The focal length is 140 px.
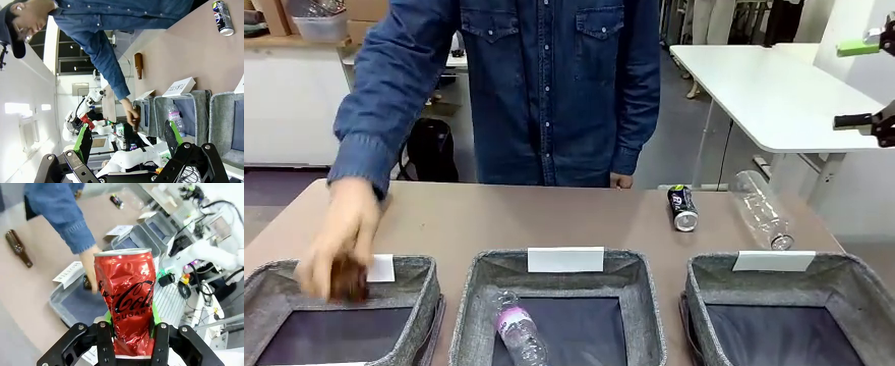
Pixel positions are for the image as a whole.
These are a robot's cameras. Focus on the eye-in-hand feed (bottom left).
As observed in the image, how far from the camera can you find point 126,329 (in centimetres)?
11.8

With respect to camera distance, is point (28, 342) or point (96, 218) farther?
point (96, 218)

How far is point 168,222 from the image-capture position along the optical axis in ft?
3.40

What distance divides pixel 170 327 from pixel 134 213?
1078 mm

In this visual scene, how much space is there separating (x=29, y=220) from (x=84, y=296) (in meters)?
0.49

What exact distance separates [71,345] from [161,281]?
3.431 feet

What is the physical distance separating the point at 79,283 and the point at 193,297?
3.859ft

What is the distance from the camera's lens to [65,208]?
324 millimetres

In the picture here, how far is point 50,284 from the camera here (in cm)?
49.6

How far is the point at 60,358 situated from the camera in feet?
0.24

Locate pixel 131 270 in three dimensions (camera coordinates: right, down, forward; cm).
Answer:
(0.5, -0.7, 9.9)

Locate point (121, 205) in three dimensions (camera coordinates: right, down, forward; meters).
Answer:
(-0.022, -0.566, 0.920)

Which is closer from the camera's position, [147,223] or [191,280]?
[147,223]

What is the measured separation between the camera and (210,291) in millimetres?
1378

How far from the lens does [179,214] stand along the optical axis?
207.1 cm

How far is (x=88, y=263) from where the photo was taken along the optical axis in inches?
16.24
